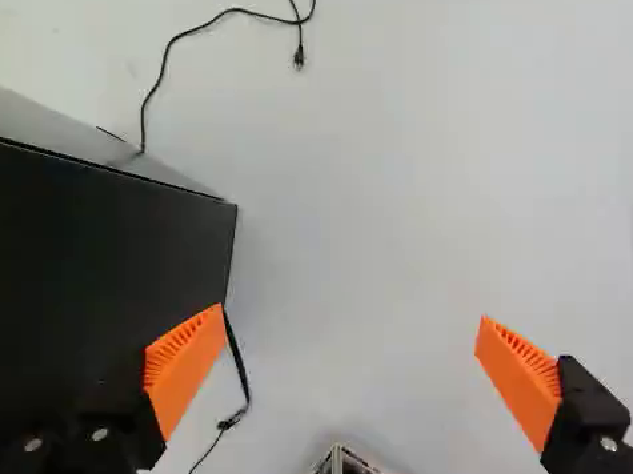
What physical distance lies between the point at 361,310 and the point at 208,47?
0.891 metres

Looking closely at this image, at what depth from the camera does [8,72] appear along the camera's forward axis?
3.329 ft

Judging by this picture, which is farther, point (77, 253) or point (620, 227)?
point (620, 227)

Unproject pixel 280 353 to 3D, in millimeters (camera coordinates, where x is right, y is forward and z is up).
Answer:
(-108, 970, -354)

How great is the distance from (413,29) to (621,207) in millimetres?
855

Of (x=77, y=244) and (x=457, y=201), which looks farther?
(x=457, y=201)

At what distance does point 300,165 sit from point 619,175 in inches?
39.52

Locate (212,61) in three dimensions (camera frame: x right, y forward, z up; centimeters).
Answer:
(-29.6, 98.2, 50.3)

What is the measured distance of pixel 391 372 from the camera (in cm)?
95.0

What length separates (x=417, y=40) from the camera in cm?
94.6

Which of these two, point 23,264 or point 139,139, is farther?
point 139,139

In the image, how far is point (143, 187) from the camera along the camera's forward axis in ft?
1.690

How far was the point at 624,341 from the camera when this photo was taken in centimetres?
91.0

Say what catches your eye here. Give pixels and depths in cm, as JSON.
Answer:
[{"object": "fridge", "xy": [55, 253], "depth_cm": 39.2}]

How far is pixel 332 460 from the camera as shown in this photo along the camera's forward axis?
0.809m

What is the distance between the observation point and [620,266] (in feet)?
2.995

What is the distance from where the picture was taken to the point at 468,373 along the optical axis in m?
0.936

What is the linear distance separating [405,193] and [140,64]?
0.850 metres
